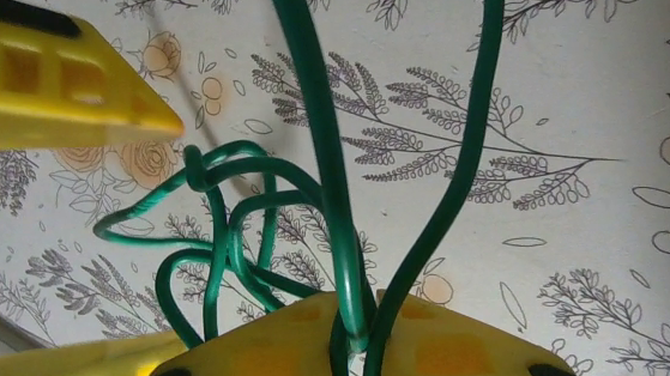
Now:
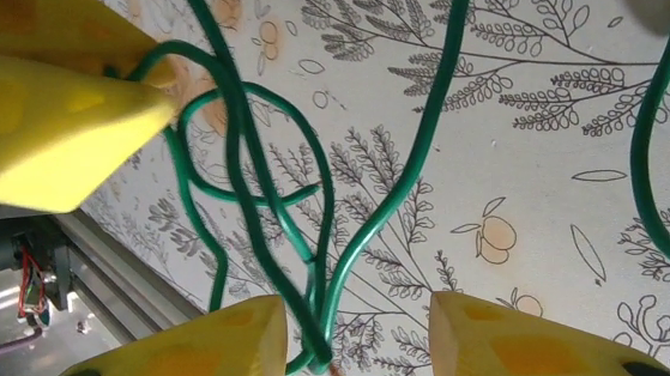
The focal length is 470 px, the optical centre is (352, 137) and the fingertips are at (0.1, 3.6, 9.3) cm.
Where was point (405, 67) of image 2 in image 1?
[358, 138]
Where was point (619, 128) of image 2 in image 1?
[541, 205]
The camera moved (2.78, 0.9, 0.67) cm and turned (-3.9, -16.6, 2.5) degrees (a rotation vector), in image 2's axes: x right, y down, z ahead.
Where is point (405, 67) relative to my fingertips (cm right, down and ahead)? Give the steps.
In image 1: (358, 138)
Lens distortion: small
With the camera's turn undone = (358, 138) rotated by (3.9, 16.6, -2.5) degrees = (498, 102)
Disparity in x = 498 - 405 = 93 px
Pixels from centre = 498 - 352 = 146 px
Depth = (focal length * move right - pixels from centre * move ahead) / disparity = (470 * 2.78 - 146 * 0.67) / 93 = (1306.6 - 97.82) / 93 = 1208.78 / 93 = 13.0 cm
Right of the camera = (x - centre x) * depth / focal length = (405 - 352) * 13.0 / 470 = 1.5 cm
Down from the camera = (y - centre y) * depth / focal length = (67 - 137) * 13.0 / 470 = -1.9 cm
Offset = (right, down, depth) - fingertips = (1.5, -1.9, 13.0) - (0.1, 3.6, 9.3) = (1.4, -5.5, 3.7) cm
Is that point where the fingertips would close? no
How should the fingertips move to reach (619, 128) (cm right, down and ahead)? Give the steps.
In image 1: (541, 205)
Lens distortion: small
With the camera's turn undone = (541, 205) rotated by (3.9, 16.6, -2.5) degrees = (726, 169)
Disparity in x = 726 - 619 = 107 px
Pixels from centre = 726 - 352 = 374 px
Depth = (focal length * move right - pixels from centre * move ahead) / disparity = (470 * 2.78 - 374 * 0.67) / 107 = (1306.6 - 250.58) / 107 = 1056.02 / 107 = 9.9 cm
Right of the camera = (x - centre x) * depth / focal length = (619 - 352) * 9.9 / 470 = 5.6 cm
Down from the camera = (y - centre y) * depth / focal length = (128 - 137) * 9.9 / 470 = -0.2 cm
Offset = (right, down, depth) - fingertips = (5.6, -0.2, 9.9) - (0.1, 3.6, 9.3) = (5.5, -3.8, 0.6) cm
Is that point where the fingertips would close? no
